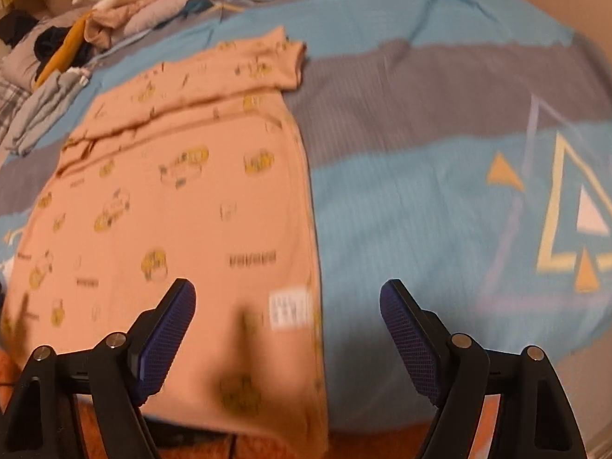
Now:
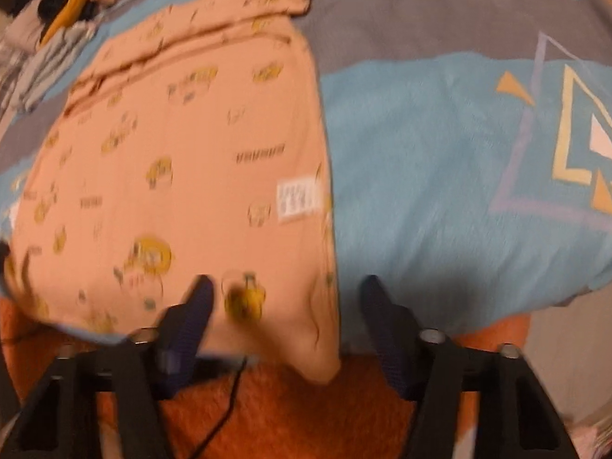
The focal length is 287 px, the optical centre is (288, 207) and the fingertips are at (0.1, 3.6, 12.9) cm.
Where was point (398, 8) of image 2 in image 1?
[391, 83]
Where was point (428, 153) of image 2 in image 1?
[416, 260]
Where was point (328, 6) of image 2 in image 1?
[321, 80]
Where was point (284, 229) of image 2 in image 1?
[277, 338]
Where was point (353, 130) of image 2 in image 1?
[343, 237]
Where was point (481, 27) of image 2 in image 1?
[473, 100]
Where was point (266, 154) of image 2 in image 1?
[258, 260]
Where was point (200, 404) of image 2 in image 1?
out of view
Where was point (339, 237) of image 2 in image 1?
[328, 346]
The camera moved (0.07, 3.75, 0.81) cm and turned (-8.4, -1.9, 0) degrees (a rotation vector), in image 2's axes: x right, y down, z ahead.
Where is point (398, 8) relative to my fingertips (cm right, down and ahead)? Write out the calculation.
Match in image 1: (391, 83)
Lens distortion: too large to triangulate
Estimated depth ≈ 20.8 cm
Right of the camera ≈ 10.4 cm
Down from the camera ≈ -18.8 cm
From the fingertips = (right, down, depth) - fingertips = (10.4, -18.8, 20.8) - (0.1, 3.6, 12.9) = (10.3, -22.4, 7.9) cm
Between the fingers? no
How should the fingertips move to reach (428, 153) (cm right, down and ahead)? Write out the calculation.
Match in image 1: (416, 260)
Lens distortion: too large to triangulate
Estimated depth ≈ 14.0 cm
Right of the camera ≈ 7.6 cm
Down from the camera ≈ -2.9 cm
From the fingertips = (right, down, depth) - fingertips = (7.6, -2.9, 14.0) - (0.1, 3.6, 12.9) = (7.5, -6.5, 1.1) cm
Between the fingers? no
